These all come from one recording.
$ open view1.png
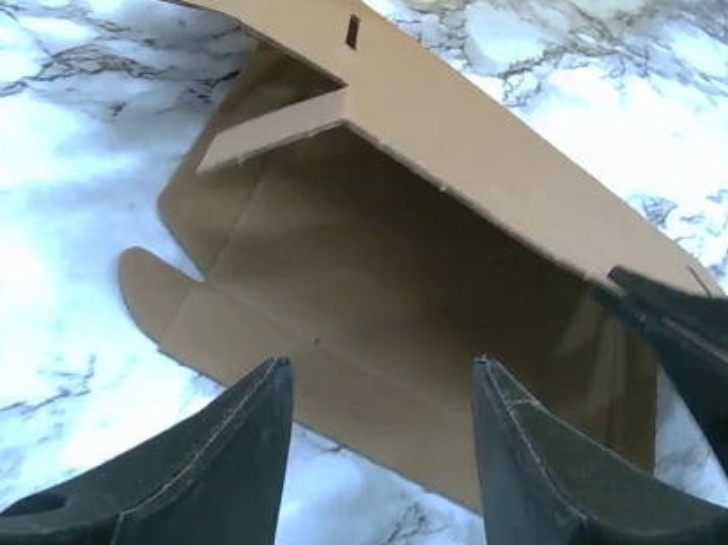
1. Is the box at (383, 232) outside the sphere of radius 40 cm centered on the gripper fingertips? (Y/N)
N.
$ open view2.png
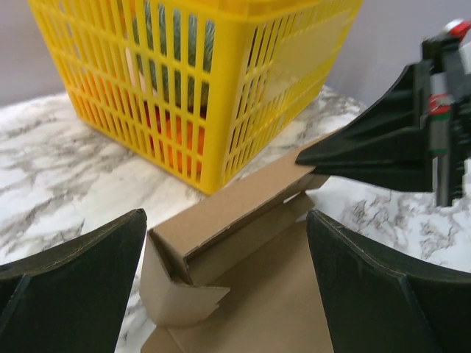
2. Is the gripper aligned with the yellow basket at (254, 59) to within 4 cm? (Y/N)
Y.
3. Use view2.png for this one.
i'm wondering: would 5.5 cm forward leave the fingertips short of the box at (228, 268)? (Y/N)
N.
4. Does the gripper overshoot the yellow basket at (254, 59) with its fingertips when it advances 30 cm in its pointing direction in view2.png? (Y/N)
Y.
